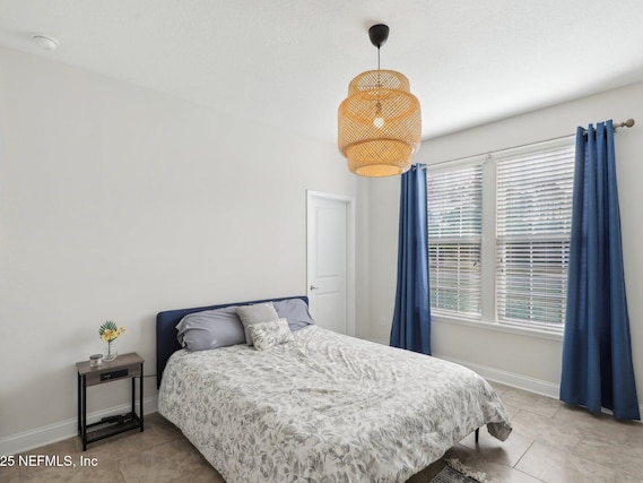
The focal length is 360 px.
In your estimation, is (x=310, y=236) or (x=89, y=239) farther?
(x=310, y=236)

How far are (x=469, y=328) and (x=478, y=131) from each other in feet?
6.74

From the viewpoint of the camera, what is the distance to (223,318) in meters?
3.02

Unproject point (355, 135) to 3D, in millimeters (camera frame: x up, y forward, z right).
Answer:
(591, 1979, 191)

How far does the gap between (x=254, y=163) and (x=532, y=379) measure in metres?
3.35

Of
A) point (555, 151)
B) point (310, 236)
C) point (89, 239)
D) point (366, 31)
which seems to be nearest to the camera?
point (366, 31)

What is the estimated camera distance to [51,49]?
2349 mm

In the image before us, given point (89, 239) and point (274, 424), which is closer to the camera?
point (274, 424)

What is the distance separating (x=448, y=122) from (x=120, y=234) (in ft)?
10.3

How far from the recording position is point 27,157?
8.02 feet

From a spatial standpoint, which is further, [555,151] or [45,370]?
[555,151]

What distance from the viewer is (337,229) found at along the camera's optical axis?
446 centimetres

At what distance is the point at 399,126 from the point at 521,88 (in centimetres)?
160

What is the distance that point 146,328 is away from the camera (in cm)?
290

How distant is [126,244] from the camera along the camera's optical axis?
2816mm

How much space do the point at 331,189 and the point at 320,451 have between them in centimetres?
319

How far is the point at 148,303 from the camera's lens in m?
2.92

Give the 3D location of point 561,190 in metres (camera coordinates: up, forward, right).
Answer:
(0.45, 3.08, 2.12)

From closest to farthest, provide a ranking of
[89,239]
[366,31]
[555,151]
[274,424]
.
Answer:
[274,424] → [366,31] → [89,239] → [555,151]

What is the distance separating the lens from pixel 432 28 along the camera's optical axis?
2090 millimetres

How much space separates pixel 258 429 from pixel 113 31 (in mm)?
2427

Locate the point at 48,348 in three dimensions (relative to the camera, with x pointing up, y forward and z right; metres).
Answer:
(-0.73, 2.50, -1.86)

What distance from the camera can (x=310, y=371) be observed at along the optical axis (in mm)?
2360
